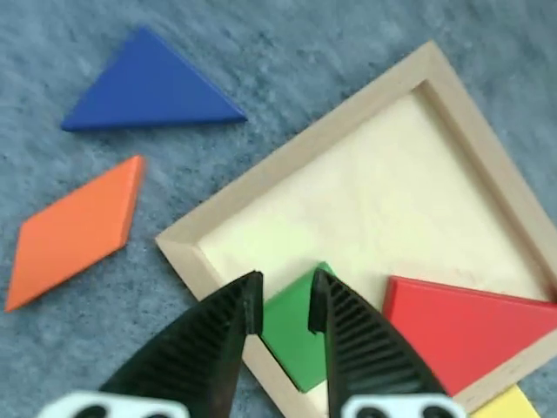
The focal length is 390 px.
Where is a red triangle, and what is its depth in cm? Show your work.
Position in the image: (461, 322)
Edges: (457, 394), (474, 291)
Size in the image = √((474 − 457)² + (394 − 291)²) = 104 px
Actual size ≈ 3.9 cm
Depth = focal length × actual size / size in the image = 390 × 3.9 / 104 = 14.6 cm
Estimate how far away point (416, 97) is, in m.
0.145
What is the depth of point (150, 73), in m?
0.136
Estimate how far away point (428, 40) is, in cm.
13.7
